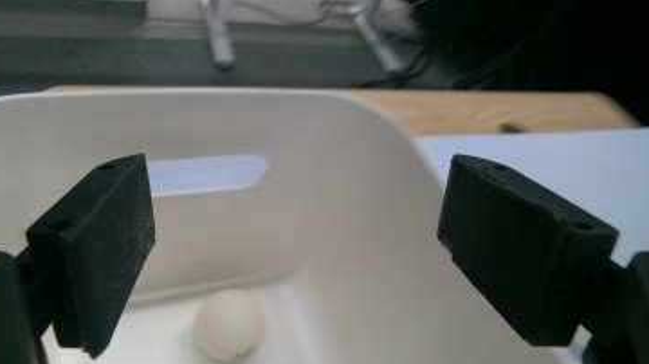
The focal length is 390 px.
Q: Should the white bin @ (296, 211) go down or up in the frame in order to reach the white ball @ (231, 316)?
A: down
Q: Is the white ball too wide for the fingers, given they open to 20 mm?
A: yes
